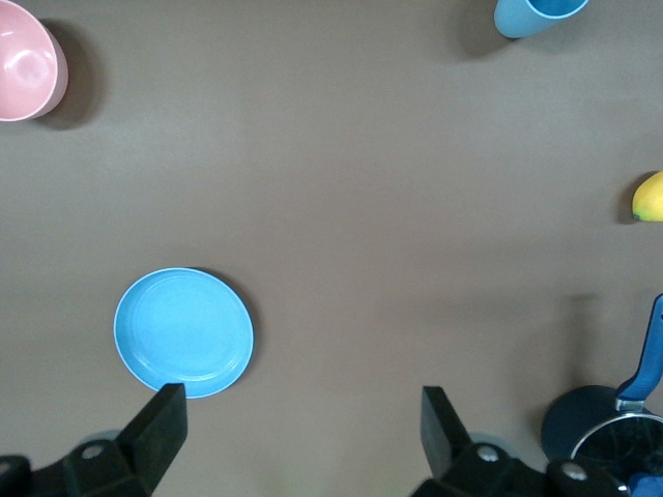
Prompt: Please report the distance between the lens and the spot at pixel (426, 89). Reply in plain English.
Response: About 52.2 centimeters.

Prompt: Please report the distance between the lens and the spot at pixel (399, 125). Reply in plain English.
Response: About 53.1 centimeters.

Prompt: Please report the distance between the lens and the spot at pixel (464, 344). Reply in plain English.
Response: About 59.3 centimeters.

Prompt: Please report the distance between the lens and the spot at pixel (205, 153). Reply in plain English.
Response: About 53.8 centimeters.

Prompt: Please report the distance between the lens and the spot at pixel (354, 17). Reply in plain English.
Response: About 50.4 centimeters.

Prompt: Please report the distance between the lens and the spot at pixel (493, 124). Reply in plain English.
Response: About 53.0 centimeters.

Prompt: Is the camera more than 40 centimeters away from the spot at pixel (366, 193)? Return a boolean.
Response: True

